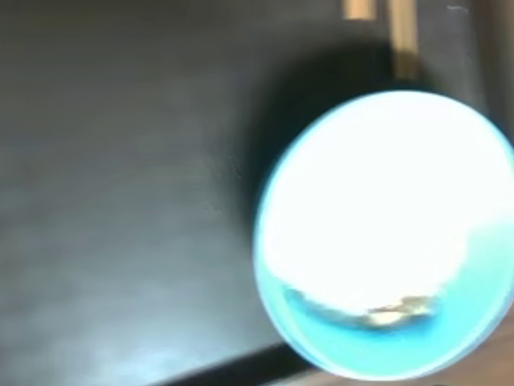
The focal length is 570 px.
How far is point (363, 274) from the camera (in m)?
0.267
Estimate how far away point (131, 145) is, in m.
0.244
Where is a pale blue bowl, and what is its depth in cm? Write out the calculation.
Position in the image: (393, 353)
Opposite edges: (393, 92), (393, 379)
Apparent size = 379 − 92 = 287 px
True size ≈ 12.0 cm
Distance = focal length × true size ÷ apparent size = 570 × 12.0 ÷ 287 = 23.8 cm
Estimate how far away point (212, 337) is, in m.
0.267
